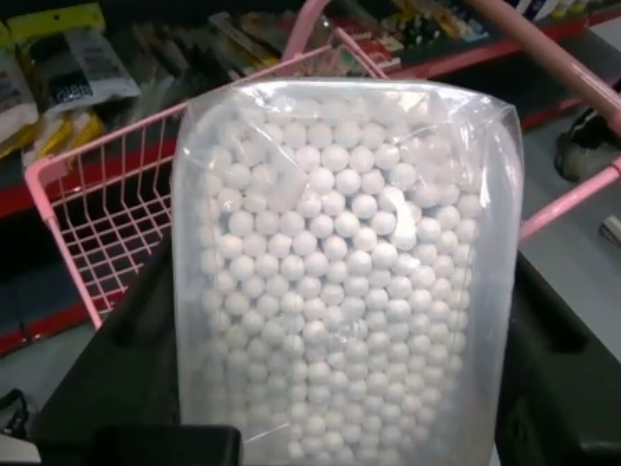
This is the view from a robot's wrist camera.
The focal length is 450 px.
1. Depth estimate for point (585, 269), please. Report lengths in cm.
154.2
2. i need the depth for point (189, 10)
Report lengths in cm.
96.0
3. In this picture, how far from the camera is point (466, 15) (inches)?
47.0
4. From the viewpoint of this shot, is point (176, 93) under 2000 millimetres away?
Yep.
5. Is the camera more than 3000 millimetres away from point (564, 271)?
Nope.
